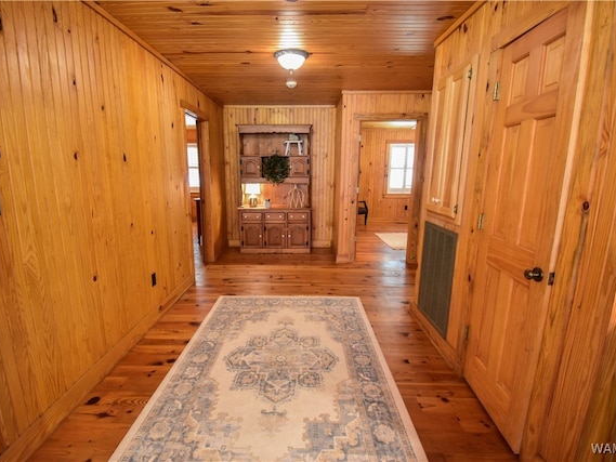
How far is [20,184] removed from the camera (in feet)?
4.69

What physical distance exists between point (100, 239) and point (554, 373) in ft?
8.95

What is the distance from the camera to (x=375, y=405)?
187cm

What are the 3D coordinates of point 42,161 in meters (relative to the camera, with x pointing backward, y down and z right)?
(-1.57, -0.38, -1.46)

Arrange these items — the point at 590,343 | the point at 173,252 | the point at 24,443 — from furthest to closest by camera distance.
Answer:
the point at 173,252 → the point at 24,443 → the point at 590,343

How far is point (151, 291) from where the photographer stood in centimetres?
278

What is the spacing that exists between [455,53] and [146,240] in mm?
3067

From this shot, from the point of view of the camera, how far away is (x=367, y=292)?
3663mm

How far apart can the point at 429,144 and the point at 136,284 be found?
2925 millimetres

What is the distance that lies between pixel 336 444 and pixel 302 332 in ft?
3.76

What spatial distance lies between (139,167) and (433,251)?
107 inches

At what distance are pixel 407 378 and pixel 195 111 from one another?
3.85m

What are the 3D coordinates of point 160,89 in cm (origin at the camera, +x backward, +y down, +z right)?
(-296, -144, -150)

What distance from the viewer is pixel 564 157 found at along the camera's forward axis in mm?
1331

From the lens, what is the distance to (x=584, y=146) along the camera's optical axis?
1.27 m

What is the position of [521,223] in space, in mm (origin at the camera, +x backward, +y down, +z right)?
(-1638, -40, 1130)

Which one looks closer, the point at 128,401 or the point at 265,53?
the point at 128,401

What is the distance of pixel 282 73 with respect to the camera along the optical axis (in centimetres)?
349

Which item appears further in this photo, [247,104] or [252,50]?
[247,104]

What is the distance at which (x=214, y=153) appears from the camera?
483cm

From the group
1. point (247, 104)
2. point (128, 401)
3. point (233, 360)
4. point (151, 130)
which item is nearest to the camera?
point (128, 401)

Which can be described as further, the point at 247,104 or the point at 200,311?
the point at 247,104

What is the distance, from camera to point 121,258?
231 centimetres
